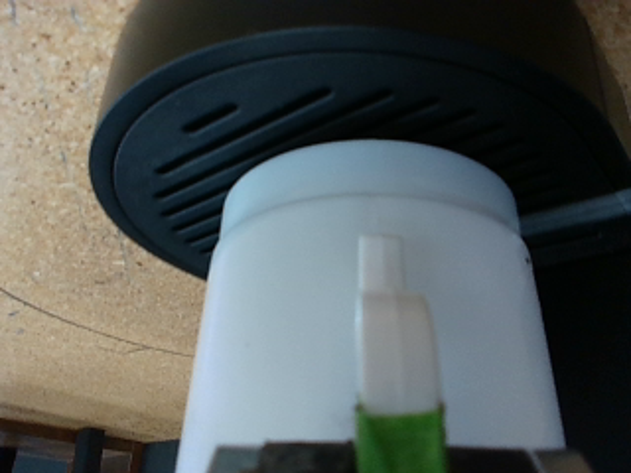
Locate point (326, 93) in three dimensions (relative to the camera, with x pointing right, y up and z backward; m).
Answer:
(0.000, 0.025, -0.106)

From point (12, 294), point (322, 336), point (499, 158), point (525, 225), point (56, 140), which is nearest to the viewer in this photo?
point (322, 336)

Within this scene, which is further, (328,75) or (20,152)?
(20,152)

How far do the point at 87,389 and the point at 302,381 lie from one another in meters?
0.42

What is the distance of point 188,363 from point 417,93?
12.47 inches

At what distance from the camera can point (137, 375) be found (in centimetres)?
41.9

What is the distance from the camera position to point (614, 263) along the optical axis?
152 millimetres

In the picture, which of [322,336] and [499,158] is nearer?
[322,336]

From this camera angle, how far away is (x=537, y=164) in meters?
0.12

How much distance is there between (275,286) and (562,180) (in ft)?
0.22

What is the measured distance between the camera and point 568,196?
5.18 inches

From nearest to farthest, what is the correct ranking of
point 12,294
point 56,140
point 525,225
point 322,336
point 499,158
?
point 322,336 → point 499,158 → point 525,225 → point 56,140 → point 12,294

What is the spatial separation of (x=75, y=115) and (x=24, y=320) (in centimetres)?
19.9

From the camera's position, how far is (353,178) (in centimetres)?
10.9

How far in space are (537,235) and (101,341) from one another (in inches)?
10.97

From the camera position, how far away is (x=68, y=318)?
1.033ft

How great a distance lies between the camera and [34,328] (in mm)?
332

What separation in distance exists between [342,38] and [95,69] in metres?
0.08

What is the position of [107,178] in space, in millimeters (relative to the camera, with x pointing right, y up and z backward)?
(-48, 13, -133)

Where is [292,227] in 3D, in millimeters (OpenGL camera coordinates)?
(-6, 1, -107)

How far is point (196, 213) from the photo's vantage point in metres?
0.15

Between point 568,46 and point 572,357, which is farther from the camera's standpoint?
point 572,357

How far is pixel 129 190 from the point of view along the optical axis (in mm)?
136
